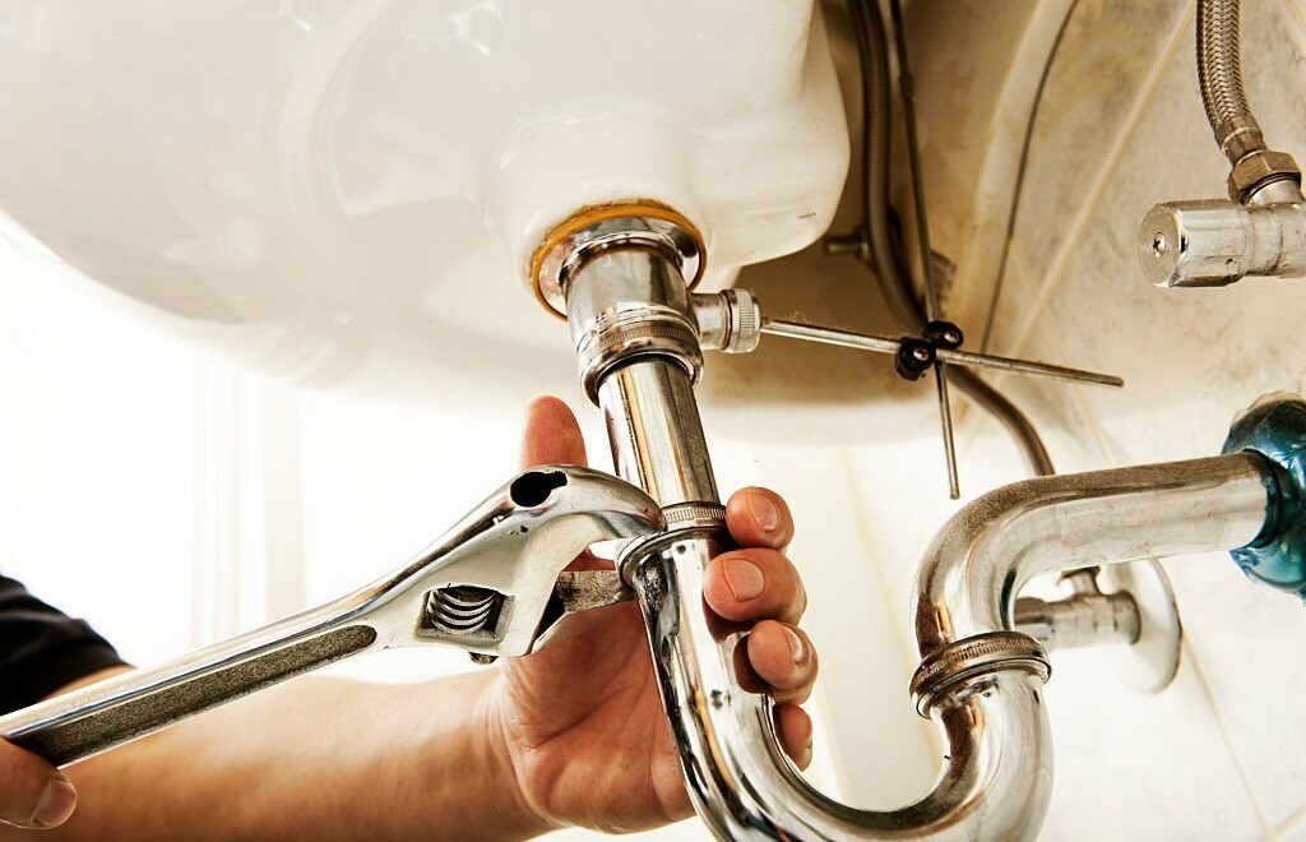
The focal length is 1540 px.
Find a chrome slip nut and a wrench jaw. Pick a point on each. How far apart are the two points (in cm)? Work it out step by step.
Chrome slip nut: at (976, 665), depth: about 46.2 cm
Wrench jaw: at (527, 560), depth: about 46.7 cm
Offset in the image plane: about 13.8 cm
Depth offset = 46.7 - 46.2 = 0.5 cm
Straight-line distance = sqrt(offset in the image plane^2 + depth offset^2) = sqrt(13.8^2 + 0.5^2) = 13.8 cm
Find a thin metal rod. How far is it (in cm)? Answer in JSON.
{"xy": [939, 352], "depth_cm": 65.5}
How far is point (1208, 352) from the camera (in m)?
0.571
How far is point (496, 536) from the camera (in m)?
0.459
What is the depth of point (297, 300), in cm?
62.1
